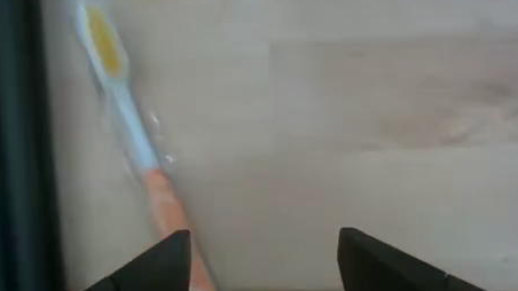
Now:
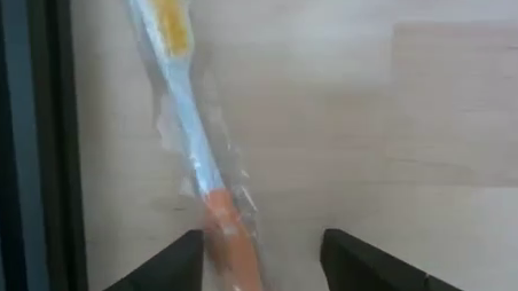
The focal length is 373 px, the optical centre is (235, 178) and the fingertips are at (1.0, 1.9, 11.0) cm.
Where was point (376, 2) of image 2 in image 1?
[256, 31]
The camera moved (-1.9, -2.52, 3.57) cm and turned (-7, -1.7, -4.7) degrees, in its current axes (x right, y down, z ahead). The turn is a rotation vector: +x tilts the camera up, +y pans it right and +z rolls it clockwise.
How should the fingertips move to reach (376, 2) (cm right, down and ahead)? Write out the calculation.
Match in image 1: (256, 31)
Lens distortion: small
With the camera's turn undone = (256, 31) rotated by (7, 1.7, 4.7) degrees = (283, -22)
Disparity in x = 283 - 376 = -93 px
Pixels from centre = 283 - 235 = 48 px
Depth = (focal length × move right - pixels from centre × move ahead) / disparity = (373 × (-1.9) - 48 × 3.57) / (-93) = (-708.7 - 171.36) / (-93) = -880.06 / (-93) = 9.5 cm
Right of the camera = (x - centre x) × depth / focal length = (376 - 235) × 9.5 / 373 = 3.6 cm
Down from the camera = (y - centre y) × depth / focal length = (2 - 178) × 9.5 / 373 = -4.5 cm
From the fingertips = (right, down, depth) - fingertips = (3.6, -4.5, 9.5) - (1.0, 1.9, 11.0) = (2.6, -6.4, -1.5) cm
Would the fingertips close on that exact spot? no
